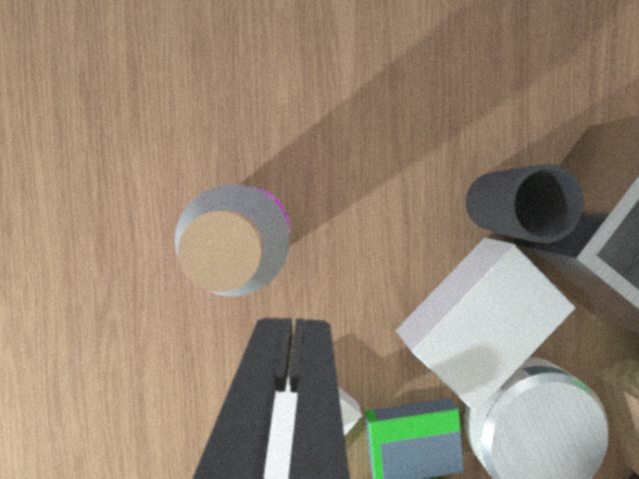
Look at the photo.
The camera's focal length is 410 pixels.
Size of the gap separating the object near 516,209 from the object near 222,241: 11.9 centimetres
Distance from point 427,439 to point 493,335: 8.6 centimetres
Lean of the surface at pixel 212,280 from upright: 90°
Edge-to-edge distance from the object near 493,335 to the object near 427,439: 1.0 centimetres
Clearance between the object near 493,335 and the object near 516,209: 0.4 centimetres
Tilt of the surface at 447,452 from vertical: 90°
